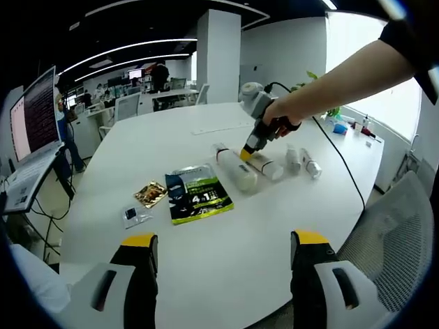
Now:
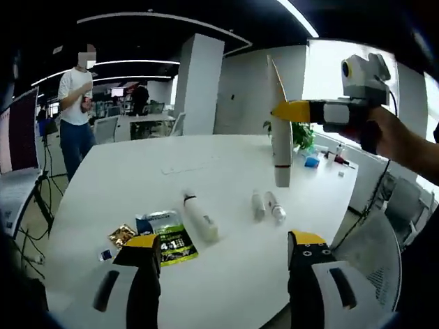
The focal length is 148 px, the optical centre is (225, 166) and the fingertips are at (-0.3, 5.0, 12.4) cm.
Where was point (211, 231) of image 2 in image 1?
[248, 181]
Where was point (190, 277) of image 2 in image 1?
[224, 230]
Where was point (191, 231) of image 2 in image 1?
[225, 182]
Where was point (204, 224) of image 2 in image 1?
[240, 175]
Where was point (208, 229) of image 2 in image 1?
[244, 180]
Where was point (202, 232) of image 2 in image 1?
[237, 183]
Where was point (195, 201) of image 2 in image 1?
[229, 153]
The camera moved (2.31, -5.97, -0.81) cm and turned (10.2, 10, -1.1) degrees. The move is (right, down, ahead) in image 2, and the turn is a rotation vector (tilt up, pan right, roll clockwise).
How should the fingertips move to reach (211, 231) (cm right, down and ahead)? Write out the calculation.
Same point in image 1: (248, 181)
Lens distortion: too large to triangulate
Depth ≈ 29.6 cm
Right of the camera ≈ -2.8 cm
Down from the camera ≈ 13.9 cm
From the fingertips = (right, down, depth) − fingertips = (-2.8, 13.9, 29.6) − (-0.3, 5.0, 12.4) = (-2.5, 8.9, 17.2) cm
If I closed now, would that point be between the fingertips? no
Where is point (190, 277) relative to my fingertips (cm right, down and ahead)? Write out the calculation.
Same point in image 1: (224, 230)
Lens distortion: too large to triangulate
Depth ≈ 21.2 cm
Right of the camera ≈ -6.5 cm
Down from the camera ≈ 20.5 cm
From the fingertips = (right, down, depth) − fingertips = (-6.5, 20.5, 21.2) − (-0.3, 5.0, 12.4) = (-6.2, 15.5, 8.8) cm
If I closed now, would that point be between the fingertips? no
